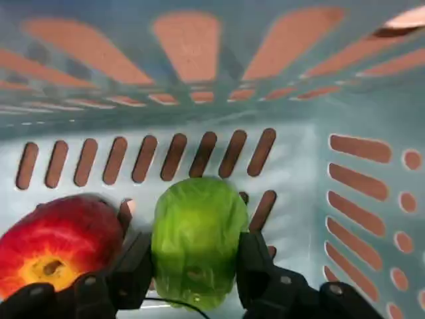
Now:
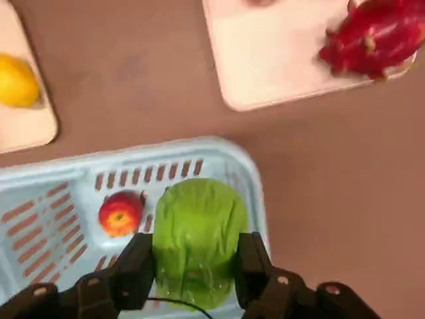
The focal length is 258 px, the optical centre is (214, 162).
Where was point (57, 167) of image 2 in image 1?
out of view
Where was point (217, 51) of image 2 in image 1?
out of view
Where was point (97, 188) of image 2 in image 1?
[21, 184]
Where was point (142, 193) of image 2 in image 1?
[124, 206]
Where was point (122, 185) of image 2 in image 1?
[80, 181]
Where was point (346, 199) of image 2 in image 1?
out of view
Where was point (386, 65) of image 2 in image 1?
out of view
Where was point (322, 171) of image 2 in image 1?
out of view
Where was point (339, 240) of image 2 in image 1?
out of view
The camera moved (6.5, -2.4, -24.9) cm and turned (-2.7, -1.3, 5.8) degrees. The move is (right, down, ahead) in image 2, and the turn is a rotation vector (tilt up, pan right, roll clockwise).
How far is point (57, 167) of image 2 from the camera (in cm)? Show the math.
Same point in image 1: out of view, so can't triangulate
Depth ≈ 25.1 cm
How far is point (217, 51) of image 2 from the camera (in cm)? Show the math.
Same point in image 1: out of view, so can't triangulate
Depth ≈ 39.5 cm
